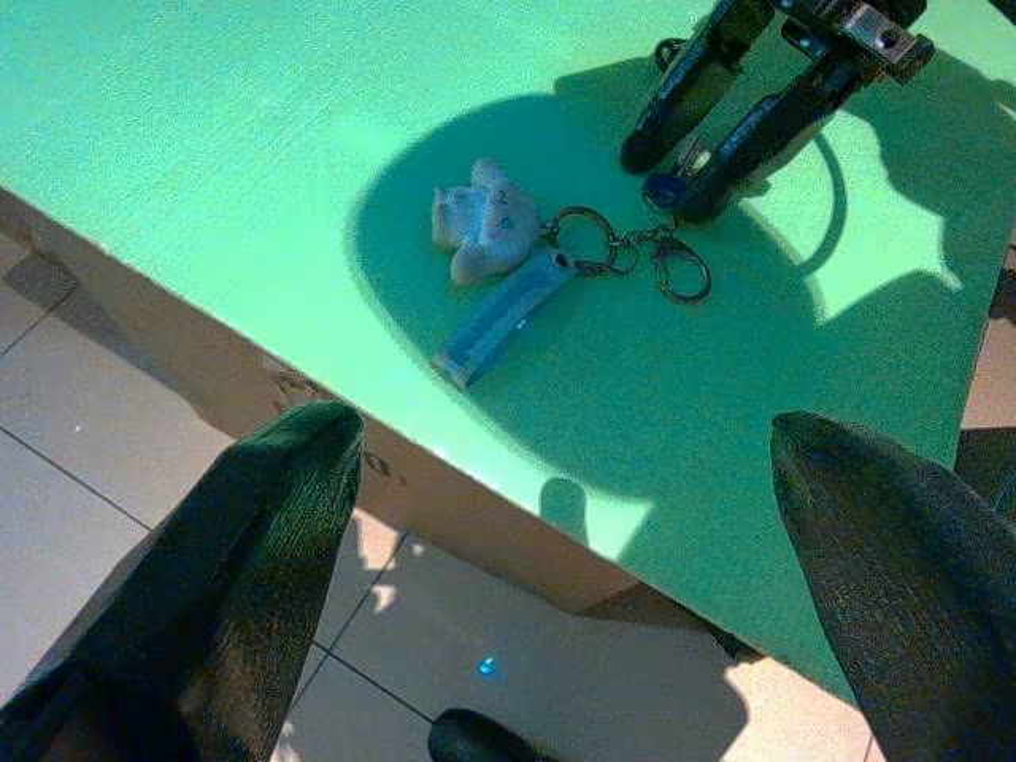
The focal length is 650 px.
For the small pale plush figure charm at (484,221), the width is 4 cm.
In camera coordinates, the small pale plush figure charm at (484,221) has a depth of 21 cm.
